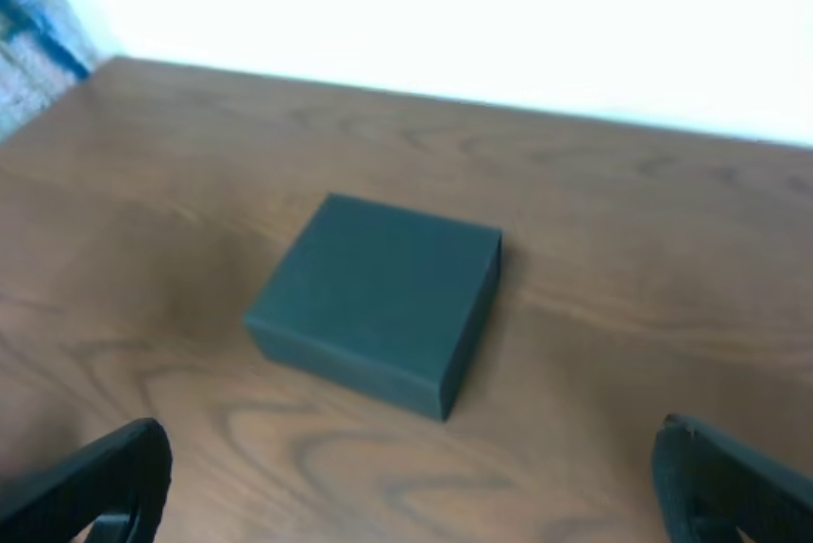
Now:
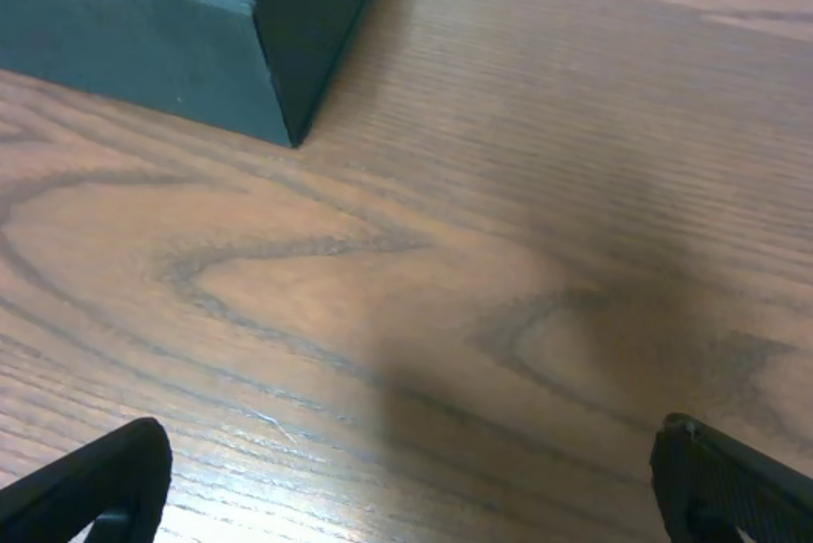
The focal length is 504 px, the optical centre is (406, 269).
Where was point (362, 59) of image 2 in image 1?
[478, 369]
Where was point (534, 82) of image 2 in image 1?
[571, 386]
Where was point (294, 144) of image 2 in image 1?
[443, 421]
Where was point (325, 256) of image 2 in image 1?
[461, 487]
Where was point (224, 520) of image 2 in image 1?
out of view
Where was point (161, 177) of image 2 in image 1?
[377, 436]
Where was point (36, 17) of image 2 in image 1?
[333, 365]
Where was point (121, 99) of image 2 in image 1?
[356, 390]
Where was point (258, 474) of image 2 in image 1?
out of view
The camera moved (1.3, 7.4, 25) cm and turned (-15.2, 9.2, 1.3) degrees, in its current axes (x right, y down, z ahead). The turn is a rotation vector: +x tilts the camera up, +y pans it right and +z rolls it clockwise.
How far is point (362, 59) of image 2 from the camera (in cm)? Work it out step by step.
In image 1: (478, 369)
Lens distortion: small
With the camera's turn undone = (478, 369) rotated by (15.2, -9.2, -1.3) degrees = (396, 233)
Shift in y = 233 - 59 = 174 px
Pixels from centre = 233 - 269 = -36 px
Depth = (focal length * move down - pixels from centre * move ahead) / shift = (504 * 7.4 - (-36) * 25) / 174 = (3729.6 - (-900)) / 174 = 4629.6 / 174 = 26.6 cm
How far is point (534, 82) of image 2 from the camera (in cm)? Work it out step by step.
In image 1: (571, 386)
Lens distortion: small
With the camera's turn undone = (571, 386) rotated by (15.2, -9.2, -1.3) degrees = (483, 246)
Shift in y = 246 - 82 = 164 px
Pixels from centre = 246 - 269 = -23 px
Depth = (focal length * move down - pixels from centre * move ahead) / shift = (504 * 7.4 - (-23) * 25) / 164 = (3729.6 - (-575)) / 164 = 4304.6 / 164 = 26.2 cm
